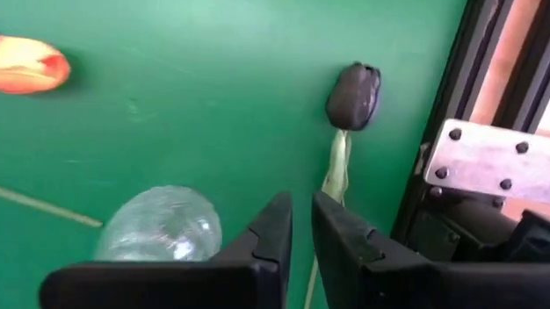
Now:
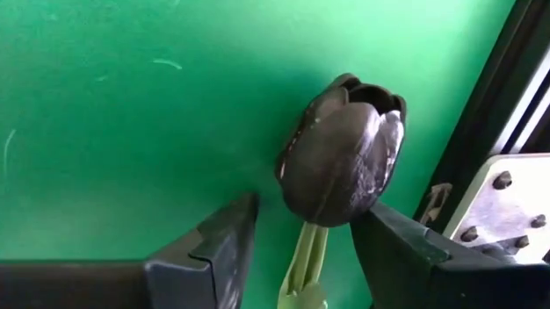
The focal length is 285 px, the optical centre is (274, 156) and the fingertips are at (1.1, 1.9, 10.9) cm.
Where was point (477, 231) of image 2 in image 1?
[447, 172]
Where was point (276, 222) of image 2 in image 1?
[317, 139]
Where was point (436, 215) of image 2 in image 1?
[422, 164]
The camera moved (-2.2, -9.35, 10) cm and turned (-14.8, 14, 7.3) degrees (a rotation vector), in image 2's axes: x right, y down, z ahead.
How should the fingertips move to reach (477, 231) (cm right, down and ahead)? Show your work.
In image 1: (447, 172)
Lens distortion: small
Without the rotation = (447, 172) rotated by (14.8, -14, -7.3) degrees = (362, 83)
Disparity in y = 83 − 231 = -148 px
Pixels from centre = 83 − 156 = -73 px
Depth = (focal length × move down − pixels from centre × move ahead) ÷ disparity = (285 × (-9.35) − (-73) × 10) ÷ (-148) = (-2664.75 − (-730)) ÷ (-148) = -1934.75 ÷ (-148) = 13.1 cm
Right of the camera ≈ 9.5 cm
Down from the camera ≈ 3.5 cm
From the fingertips = (right, down, depth) − fingertips = (9.5, 3.5, 13.1) − (1.1, 1.9, 10.9) = (8.4, 1.6, 2.2) cm
Between the fingers? no
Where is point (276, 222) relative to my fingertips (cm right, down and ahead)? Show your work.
In image 1: (317, 139)
Lens distortion: small
Without the rotation = (317, 139) rotated by (14.8, -14, -7.3) degrees = (240, 61)
Disparity in y = 61 − 222 = -161 px
Pixels from centre = 61 − 156 = -95 px
Depth = (focal length × move down − pixels from centre × move ahead) ÷ disparity = (285 × (-9.35) − (-95) × 10) ÷ (-161) = (-2664.75 − (-950)) ÷ (-161) = -1714.75 ÷ (-161) = 10.7 cm
Right of the camera = (x − centre x) × depth ÷ focal length = (276 − 274) × 10.7 ÷ 285 = 0.1 cm
Down from the camera = (y − centre y) × depth ÷ focal length = (222 − 156) × 10.7 ÷ 285 = 2.5 cm
From the fingertips = (right, down, depth) − fingertips = (0.1, 2.5, 10.7) − (1.1, 1.9, 10.9) = (-1.0, 0.6, -0.2) cm
Between the fingers? yes
